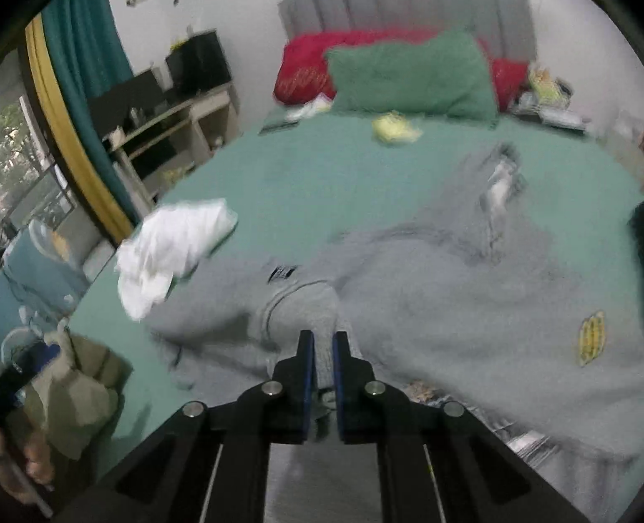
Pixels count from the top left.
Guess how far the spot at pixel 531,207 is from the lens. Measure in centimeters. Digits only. 29.6
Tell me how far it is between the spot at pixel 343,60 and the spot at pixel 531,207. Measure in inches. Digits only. 34.3
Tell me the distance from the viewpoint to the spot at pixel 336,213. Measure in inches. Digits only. 14.9
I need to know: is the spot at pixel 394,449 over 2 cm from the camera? Yes.
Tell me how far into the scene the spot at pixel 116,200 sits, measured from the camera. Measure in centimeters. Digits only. 102.1
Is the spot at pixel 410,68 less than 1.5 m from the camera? Yes.
